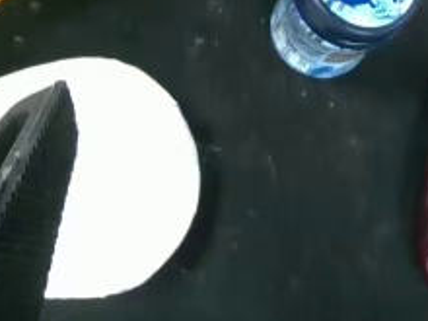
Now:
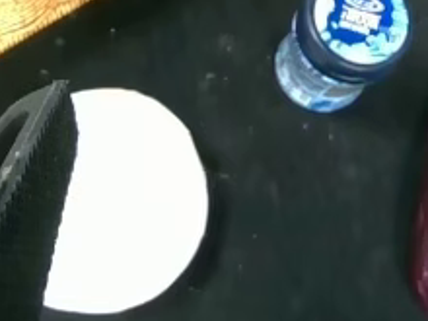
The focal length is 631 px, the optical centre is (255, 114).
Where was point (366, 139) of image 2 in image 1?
[369, 106]
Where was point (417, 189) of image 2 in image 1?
[424, 160]
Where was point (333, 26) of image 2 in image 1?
out of view
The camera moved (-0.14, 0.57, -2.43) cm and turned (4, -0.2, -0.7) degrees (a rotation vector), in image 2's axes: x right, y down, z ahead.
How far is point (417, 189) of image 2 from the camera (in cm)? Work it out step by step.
Same point in image 1: (424, 160)
Lens distortion: small
With the camera's turn undone = (424, 160) rotated by (-4, 0.2, 0.7) degrees = (427, 207)
Parallax in y = 207 − 189 = 18 px
Pixels from centre = 207 − 114 = 93 px
Depth = (focal length × move down − pixels from centre × move ahead) / parallax = (631 × 0.57 − 93 × (-2.43)) / 18 = (359.67 − (-225.99)) / 18 = 585.66 / 18 = 32.5 cm
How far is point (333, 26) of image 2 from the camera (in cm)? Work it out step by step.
Same point in image 1: out of view, so can't triangulate
Depth ≈ 25.5 cm
